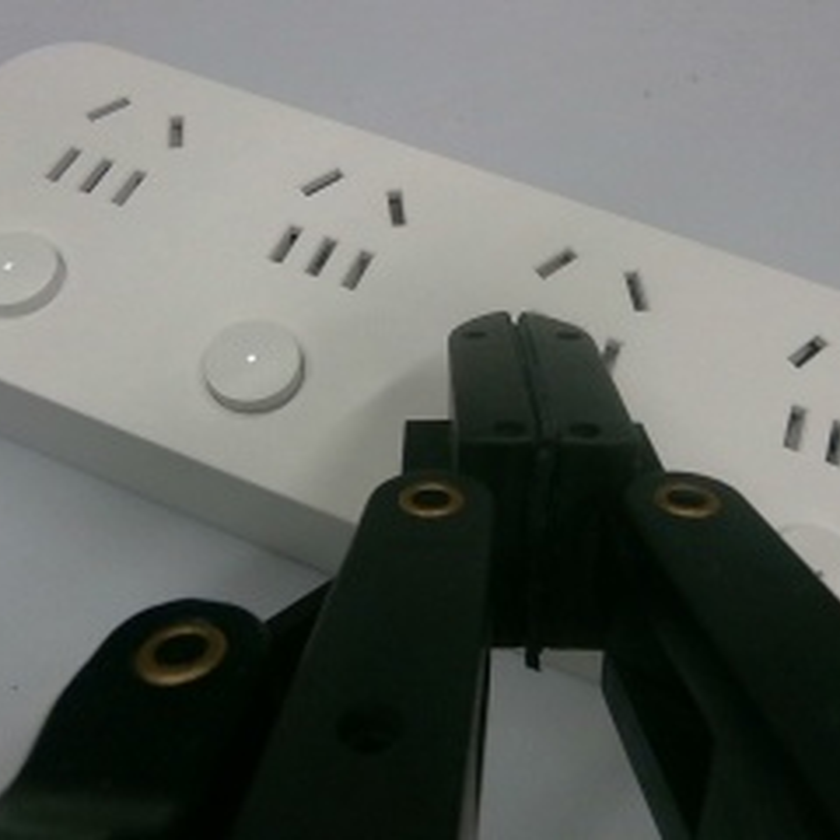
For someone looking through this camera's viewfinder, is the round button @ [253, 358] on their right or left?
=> left
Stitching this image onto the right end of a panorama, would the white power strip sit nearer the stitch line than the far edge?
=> yes
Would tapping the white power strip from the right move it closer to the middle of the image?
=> no
